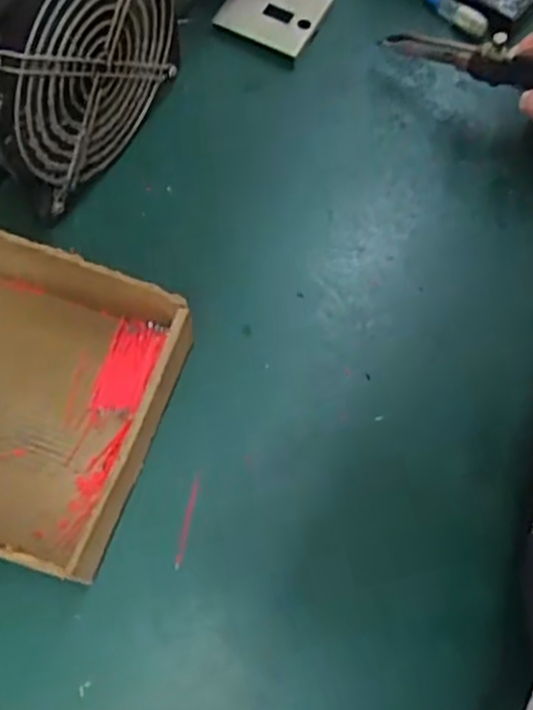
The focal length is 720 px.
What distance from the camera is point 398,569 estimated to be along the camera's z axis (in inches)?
14.60

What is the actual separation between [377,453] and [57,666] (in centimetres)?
19.0

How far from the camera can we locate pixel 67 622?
35.8 centimetres

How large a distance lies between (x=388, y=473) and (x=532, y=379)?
0.095 meters

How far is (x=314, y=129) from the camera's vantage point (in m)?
0.466

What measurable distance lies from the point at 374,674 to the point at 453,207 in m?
0.270

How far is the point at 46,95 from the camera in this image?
353 mm

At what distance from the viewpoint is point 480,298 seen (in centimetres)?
42.3

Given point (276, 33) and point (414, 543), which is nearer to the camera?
point (414, 543)

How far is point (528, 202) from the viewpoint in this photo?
0.447 m

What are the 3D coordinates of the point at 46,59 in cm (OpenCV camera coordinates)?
(-10.5, -14.1, 33.6)

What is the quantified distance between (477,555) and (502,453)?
0.182 ft

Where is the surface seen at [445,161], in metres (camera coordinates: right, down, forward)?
(0.115, -0.125, 0.457)

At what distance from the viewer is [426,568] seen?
0.369 meters

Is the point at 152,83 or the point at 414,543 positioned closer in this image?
the point at 414,543

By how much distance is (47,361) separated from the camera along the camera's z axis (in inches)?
15.87

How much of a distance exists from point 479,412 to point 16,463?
24.9 cm

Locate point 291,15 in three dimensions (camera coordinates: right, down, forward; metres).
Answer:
(0.017, -0.235, 0.484)

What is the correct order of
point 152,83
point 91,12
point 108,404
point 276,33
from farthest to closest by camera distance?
point 276,33 > point 152,83 > point 108,404 > point 91,12

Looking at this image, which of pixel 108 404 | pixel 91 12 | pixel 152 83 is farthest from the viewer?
pixel 152 83

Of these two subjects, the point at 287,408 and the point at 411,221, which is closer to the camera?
the point at 287,408

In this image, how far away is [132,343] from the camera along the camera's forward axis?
0.401m

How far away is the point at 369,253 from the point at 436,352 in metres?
0.074
